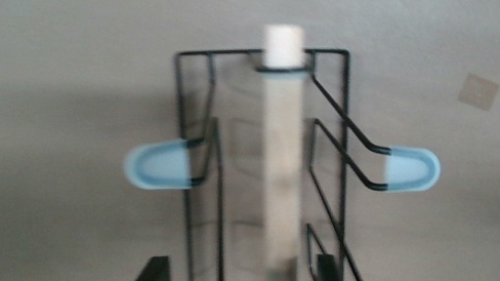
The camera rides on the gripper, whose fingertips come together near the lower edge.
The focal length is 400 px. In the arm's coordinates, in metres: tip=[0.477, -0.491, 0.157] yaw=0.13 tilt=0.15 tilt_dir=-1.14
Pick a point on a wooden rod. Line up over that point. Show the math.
Wooden rod: at (283, 139)
Spot straight below the gripper: (246, 153)
Gap right in the picture ≈ 0.019 m
Gap up in the picture ≈ 0.051 m
Picture right, in the arm's axes = (cos(yaw), sin(yaw)) = (cos(0.13), sin(0.13)) = (0.992, 0.130)
Picture up, in the arm's axes = (-sin(yaw), cos(yaw)) = (-0.130, 0.992)
Move = gap right · picture right + gap up · picture up = 0.019 · (0.992, 0.130) + 0.051 · (-0.130, 0.992) = (0.012, 0.053) m
Goal = tip + move = (0.477, -0.491) + (0.012, 0.053) = (0.489, -0.438) m
Length of the move = √(0.012² + 0.053²) = 0.054 m
Already lined up (within 0.02 m)? 0.054 ≥ 0.02, so no
